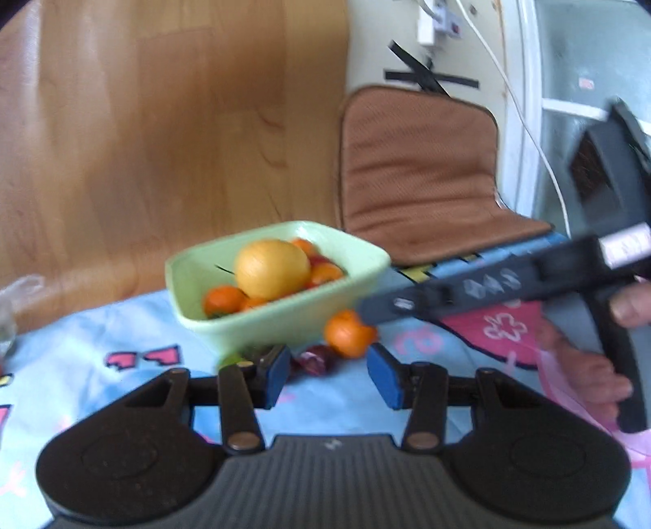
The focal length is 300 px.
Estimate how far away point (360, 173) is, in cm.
42.6
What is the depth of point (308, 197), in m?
0.427
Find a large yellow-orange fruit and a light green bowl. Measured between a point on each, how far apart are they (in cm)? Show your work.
Large yellow-orange fruit: pixel (272, 269), depth ≈ 24.8 cm
Light green bowl: pixel (295, 320), depth ≈ 20.3 cm
Difference across the image ≈ 4.4 cm
Depth difference = 24.8 - 20.3 = 4.5 cm
Straight-line distance = sqrt(difference across the image^2 + depth difference^2) = sqrt(4.4^2 + 4.5^2) = 6.3 cm
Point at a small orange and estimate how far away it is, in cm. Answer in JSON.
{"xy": [222, 300], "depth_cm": 24.3}
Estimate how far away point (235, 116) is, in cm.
32.0
